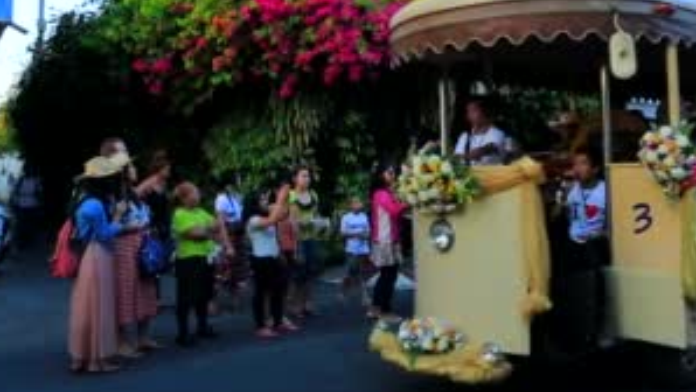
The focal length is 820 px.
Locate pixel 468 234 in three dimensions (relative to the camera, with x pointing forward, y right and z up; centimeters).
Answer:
(557, 82, -26)

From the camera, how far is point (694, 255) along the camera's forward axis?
5273mm

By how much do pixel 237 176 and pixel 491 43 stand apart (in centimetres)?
815

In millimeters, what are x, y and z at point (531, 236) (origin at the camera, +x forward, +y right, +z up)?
(5253, 1186, -261)

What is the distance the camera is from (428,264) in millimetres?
5836

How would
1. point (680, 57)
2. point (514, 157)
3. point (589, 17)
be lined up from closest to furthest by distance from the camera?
1. point (589, 17)
2. point (514, 157)
3. point (680, 57)

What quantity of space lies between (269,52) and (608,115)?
272 inches

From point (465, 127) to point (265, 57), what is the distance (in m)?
6.05

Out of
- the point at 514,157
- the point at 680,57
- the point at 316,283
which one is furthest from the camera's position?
the point at 316,283

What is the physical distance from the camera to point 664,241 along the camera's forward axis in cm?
539

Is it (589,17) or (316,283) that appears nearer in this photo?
(589,17)

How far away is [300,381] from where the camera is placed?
258 inches

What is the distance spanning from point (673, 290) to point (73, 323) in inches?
189

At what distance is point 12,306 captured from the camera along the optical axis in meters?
10.8

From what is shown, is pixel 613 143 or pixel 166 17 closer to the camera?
pixel 613 143

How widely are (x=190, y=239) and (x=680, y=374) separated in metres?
4.55

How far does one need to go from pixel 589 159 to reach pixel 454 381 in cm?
185

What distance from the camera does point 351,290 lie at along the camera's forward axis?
439 inches

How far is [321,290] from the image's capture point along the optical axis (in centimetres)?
1165

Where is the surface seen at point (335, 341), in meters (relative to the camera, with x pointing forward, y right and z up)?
(8.04, -0.11, -1.38)

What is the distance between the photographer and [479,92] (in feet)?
23.7

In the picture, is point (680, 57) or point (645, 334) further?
point (680, 57)

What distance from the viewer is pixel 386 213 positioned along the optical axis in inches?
366
